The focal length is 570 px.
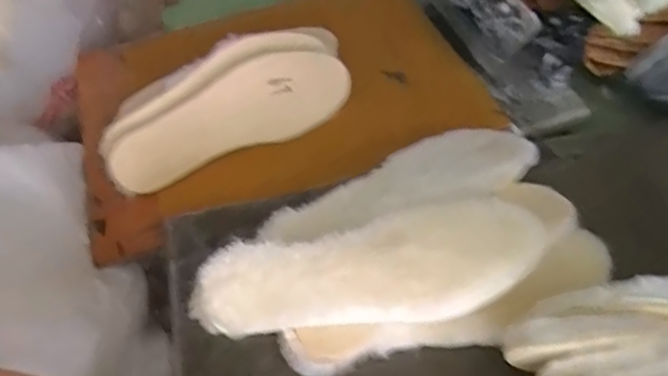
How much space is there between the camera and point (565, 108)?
67.6cm

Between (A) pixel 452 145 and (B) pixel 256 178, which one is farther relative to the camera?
(B) pixel 256 178

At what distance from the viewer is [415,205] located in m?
0.500

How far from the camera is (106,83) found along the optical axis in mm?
800

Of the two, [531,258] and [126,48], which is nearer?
[531,258]

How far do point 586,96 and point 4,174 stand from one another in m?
0.658

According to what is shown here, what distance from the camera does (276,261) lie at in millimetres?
477

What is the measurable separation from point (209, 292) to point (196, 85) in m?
0.269

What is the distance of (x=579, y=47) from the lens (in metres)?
0.639

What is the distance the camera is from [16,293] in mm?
479

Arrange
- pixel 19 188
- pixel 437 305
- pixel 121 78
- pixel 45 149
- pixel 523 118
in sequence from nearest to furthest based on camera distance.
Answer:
pixel 437 305
pixel 19 188
pixel 45 149
pixel 523 118
pixel 121 78

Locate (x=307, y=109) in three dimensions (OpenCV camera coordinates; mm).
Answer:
(-31, -92, 674)

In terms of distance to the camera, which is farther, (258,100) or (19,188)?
(258,100)

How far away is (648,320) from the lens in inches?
16.31

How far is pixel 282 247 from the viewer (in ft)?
1.579

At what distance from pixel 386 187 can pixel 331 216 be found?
61 millimetres

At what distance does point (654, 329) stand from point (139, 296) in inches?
18.91

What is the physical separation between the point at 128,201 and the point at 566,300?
451 mm

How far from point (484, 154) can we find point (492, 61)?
177 mm

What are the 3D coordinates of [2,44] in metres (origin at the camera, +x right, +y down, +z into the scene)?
(-0.422, -0.183, 0.731)

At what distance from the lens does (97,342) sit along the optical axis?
52.6 centimetres

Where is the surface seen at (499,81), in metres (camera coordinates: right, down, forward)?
(0.201, -0.129, 0.696)

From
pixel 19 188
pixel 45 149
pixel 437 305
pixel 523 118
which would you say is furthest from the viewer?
pixel 523 118
